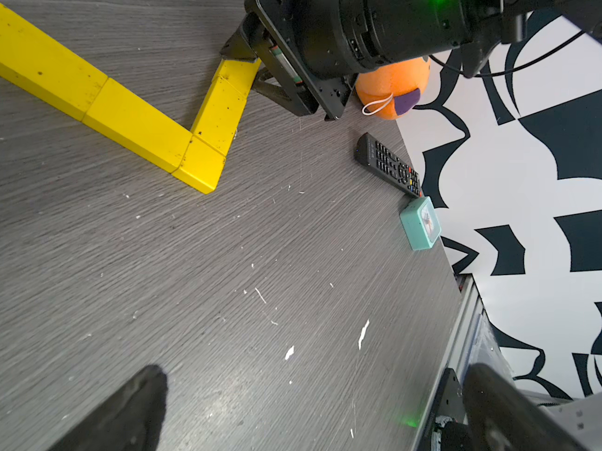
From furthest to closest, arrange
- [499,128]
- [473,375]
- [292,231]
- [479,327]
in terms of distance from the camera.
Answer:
[479,327] > [499,128] > [292,231] > [473,375]

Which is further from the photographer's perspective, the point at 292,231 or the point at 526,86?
the point at 526,86

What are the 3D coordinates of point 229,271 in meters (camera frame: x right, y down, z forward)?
(-0.057, 0.034, 0.256)

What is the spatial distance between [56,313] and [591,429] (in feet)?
1.302

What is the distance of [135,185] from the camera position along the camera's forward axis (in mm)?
215

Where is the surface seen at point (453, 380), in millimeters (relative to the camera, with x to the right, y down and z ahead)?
(229, 216, 474)

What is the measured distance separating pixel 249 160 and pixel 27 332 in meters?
0.187

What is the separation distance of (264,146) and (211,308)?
0.149m

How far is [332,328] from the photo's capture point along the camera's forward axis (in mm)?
329

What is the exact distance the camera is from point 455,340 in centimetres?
53.2

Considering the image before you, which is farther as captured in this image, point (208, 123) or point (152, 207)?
point (208, 123)

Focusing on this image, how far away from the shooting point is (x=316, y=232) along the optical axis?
1.101 feet

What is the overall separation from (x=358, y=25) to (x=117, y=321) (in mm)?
212

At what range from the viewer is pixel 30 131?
0.179 meters

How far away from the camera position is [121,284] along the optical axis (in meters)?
0.201

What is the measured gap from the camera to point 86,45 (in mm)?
206

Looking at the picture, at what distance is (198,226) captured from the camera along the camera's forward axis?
24.3 centimetres

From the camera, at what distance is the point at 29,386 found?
0.166m

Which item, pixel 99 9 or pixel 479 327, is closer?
pixel 99 9

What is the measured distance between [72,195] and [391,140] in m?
0.441

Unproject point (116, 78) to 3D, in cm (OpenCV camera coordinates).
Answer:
(-12.8, -9.7, 21.6)

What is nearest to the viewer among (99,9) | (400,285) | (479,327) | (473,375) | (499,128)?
(473,375)

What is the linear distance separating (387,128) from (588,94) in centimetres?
27.2
